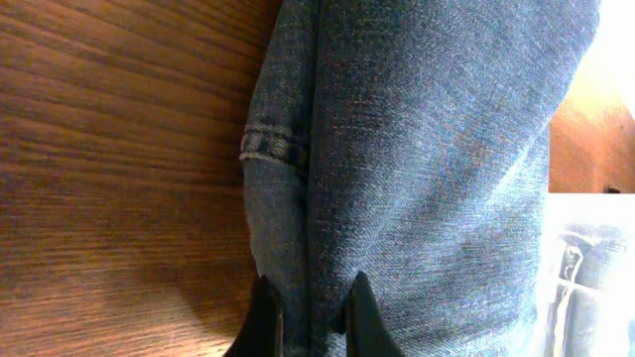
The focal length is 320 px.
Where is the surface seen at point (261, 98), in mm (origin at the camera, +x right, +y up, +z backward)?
(-19, 26, -105)

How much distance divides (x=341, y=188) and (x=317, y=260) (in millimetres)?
22

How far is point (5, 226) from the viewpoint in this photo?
7.7cm

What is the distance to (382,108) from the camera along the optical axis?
100 mm

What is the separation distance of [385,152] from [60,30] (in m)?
0.09

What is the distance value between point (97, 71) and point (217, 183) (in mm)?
46

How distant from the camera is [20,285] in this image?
0.08m

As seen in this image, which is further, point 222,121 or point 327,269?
point 222,121

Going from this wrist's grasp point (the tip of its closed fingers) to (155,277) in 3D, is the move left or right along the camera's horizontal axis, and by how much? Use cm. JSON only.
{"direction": "left", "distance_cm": 5.0}

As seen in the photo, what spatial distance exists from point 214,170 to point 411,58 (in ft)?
0.25

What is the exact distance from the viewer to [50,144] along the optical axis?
0.08 meters

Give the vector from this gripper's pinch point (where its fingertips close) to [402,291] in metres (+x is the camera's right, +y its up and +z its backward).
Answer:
(0.033, -0.009, -0.027)

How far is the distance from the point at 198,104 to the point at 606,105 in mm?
615

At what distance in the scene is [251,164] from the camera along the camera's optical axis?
10.2cm

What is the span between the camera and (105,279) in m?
0.09

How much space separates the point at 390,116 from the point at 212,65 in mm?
60

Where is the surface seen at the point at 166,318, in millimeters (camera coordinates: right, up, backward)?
(-49, -44, -101)

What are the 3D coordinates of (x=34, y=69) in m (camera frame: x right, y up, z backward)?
(-0.070, 0.027, -0.078)

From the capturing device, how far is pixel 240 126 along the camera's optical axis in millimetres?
113

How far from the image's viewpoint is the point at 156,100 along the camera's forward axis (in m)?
0.10

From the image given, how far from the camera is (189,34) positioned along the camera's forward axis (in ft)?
0.33

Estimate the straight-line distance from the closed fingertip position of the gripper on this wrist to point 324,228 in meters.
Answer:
0.02

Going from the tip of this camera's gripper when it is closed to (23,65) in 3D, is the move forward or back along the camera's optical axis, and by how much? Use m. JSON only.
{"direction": "back", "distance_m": 0.018}
